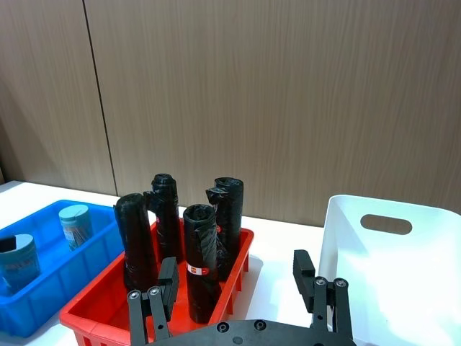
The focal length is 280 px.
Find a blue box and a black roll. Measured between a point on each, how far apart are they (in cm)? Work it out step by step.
Blue box: pixel (68, 270), depth ≈ 41.2 cm
Black roll: pixel (204, 288), depth ≈ 36.0 cm
Difference across the image ≈ 20.4 cm
Depth difference = 41.2 - 36.0 = 5.2 cm
Straight-line distance = √(difference across the image² + depth difference²) = √(20.4² + 5.2²) = 21.1 cm
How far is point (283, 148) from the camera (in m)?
0.585
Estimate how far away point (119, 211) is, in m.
0.367
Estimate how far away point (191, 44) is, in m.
0.567
